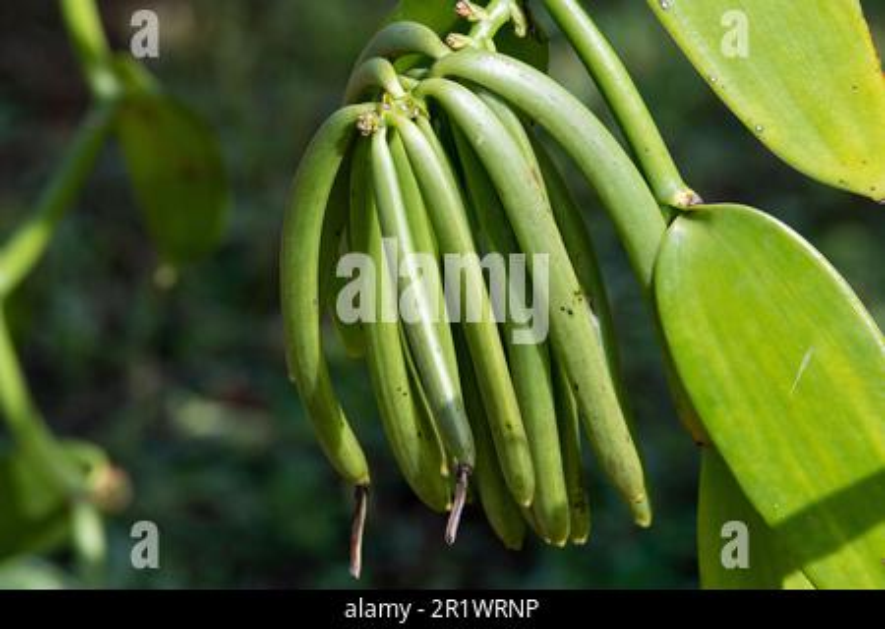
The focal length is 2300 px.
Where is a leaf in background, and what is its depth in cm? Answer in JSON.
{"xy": [174, 173], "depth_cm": 110.9}
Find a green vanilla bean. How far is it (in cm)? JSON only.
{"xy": [559, 289], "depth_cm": 66.8}
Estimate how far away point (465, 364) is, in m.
0.694
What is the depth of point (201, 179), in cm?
111.3
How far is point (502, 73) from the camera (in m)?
0.672
